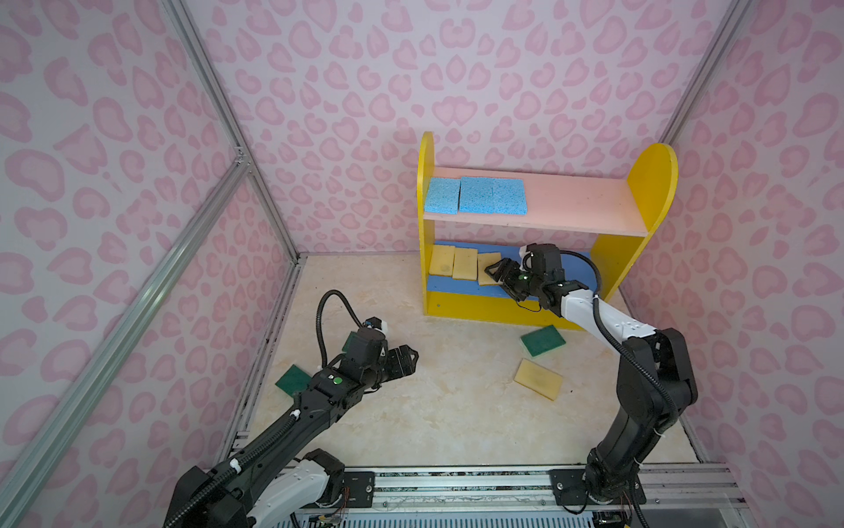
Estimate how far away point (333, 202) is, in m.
1.097
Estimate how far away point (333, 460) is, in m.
0.679
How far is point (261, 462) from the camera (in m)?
0.446
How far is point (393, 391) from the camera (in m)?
0.901
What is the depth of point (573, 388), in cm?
90.2
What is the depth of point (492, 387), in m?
0.907
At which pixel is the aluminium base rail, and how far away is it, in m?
(521, 492), 0.752 m
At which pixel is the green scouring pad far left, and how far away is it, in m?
(293, 378), 0.899 m
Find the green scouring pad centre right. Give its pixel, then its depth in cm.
(536, 342), 98.0 cm
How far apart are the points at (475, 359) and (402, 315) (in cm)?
27.2
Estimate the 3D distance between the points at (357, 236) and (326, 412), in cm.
78.0
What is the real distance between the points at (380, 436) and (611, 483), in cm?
52.0
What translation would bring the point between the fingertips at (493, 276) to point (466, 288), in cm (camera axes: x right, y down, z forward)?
-7.5, 3.6, 1.3
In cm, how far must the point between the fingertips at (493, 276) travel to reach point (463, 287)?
9.3
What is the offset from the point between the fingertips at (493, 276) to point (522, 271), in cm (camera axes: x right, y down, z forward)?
5.5, -1.1, -9.7
